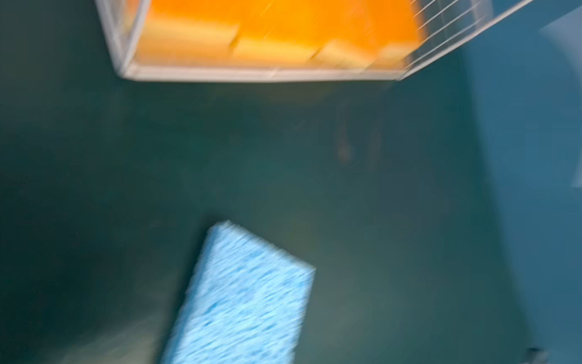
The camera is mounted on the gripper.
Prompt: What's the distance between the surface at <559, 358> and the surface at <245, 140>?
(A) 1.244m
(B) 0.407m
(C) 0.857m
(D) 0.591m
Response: D

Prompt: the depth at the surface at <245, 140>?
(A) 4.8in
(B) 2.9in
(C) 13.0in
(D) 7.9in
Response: D

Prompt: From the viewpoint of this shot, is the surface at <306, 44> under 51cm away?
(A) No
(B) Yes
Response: B

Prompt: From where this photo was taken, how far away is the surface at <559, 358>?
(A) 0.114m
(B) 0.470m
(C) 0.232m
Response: B

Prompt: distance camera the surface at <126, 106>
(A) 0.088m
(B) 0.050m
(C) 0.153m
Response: C

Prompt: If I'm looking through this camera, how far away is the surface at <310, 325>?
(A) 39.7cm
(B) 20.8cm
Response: B

